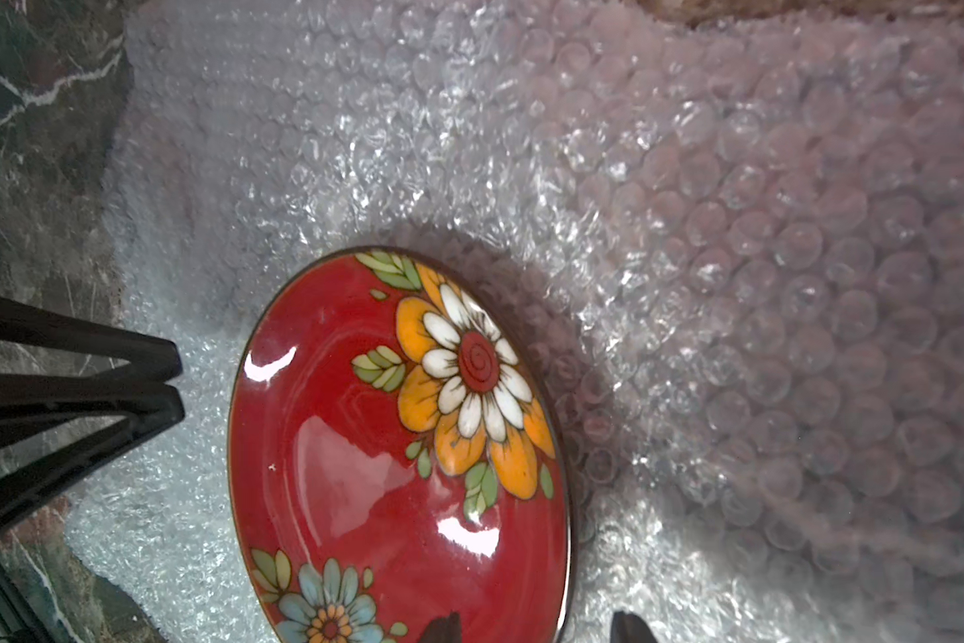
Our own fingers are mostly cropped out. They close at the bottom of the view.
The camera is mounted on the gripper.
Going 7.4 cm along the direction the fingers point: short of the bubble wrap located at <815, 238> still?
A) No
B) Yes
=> A) No
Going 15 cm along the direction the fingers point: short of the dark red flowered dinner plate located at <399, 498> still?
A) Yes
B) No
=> B) No
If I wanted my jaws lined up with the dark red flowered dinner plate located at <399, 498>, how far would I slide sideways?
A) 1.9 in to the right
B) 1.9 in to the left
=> B) 1.9 in to the left
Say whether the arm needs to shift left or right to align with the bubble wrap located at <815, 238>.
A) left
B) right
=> B) right
